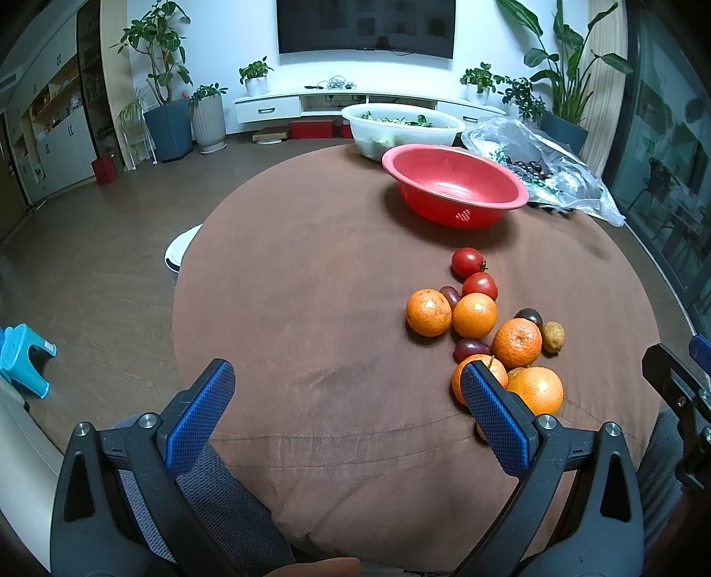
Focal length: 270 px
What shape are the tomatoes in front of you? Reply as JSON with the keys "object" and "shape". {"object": "tomatoes", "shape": "round"}
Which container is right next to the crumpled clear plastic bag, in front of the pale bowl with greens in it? the red colander
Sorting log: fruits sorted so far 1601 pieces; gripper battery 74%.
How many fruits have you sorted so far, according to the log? 1601 pieces
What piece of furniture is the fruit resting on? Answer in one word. Table
how about the empty red colander bowl at (453, 184), is it farther than 34 cm from the camera
Answer yes or no. Yes
Tell me the distance from the viewpoint to the brown tablecloth at (311, 311). I need it in centimeters. Number only. 25.8
